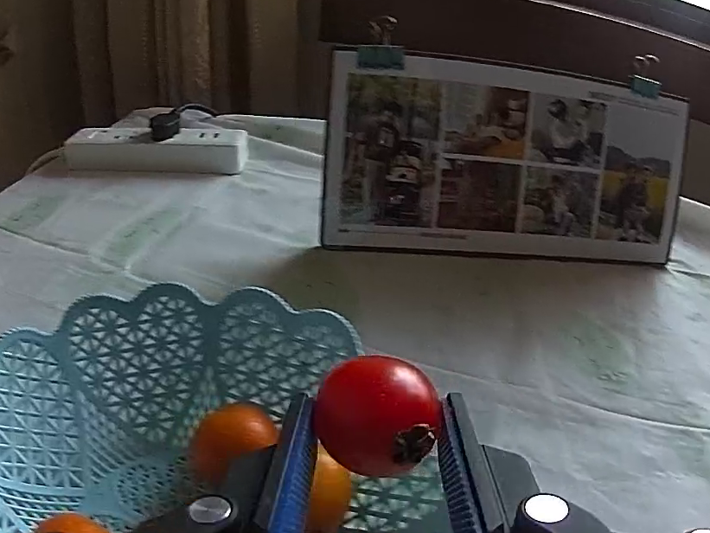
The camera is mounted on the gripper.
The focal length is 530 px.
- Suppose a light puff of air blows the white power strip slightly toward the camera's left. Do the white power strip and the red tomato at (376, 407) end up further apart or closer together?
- further apart
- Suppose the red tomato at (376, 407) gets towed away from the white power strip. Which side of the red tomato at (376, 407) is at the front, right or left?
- right
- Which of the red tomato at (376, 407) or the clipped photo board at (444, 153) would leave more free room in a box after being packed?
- the red tomato
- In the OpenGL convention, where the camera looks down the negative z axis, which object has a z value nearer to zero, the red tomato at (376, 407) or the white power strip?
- the red tomato
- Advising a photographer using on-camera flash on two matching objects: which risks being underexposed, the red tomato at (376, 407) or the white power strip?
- the white power strip
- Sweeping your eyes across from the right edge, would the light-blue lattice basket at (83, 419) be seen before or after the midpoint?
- after
